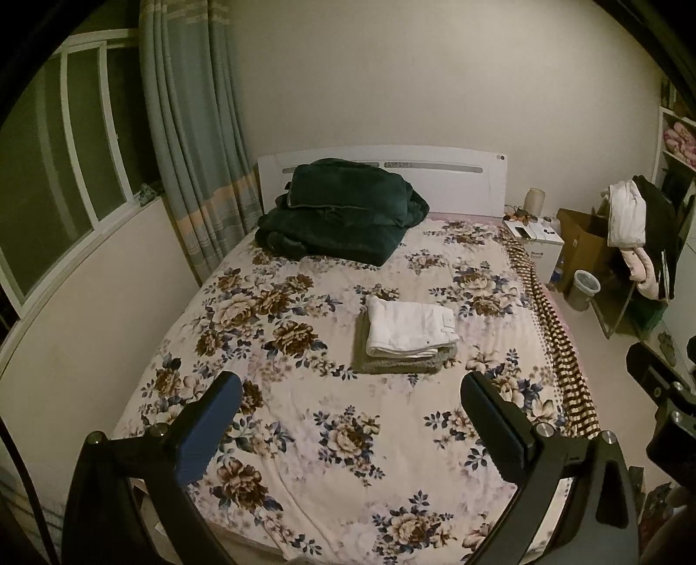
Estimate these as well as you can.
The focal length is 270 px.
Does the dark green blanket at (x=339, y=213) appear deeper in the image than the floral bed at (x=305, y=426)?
yes

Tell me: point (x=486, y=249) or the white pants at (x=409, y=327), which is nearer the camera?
white pants at (x=409, y=327)

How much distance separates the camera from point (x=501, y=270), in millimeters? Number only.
1193

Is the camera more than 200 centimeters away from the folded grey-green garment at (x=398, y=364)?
no

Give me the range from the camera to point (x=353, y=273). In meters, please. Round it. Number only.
1.25

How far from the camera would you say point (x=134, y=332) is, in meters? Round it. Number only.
1.01

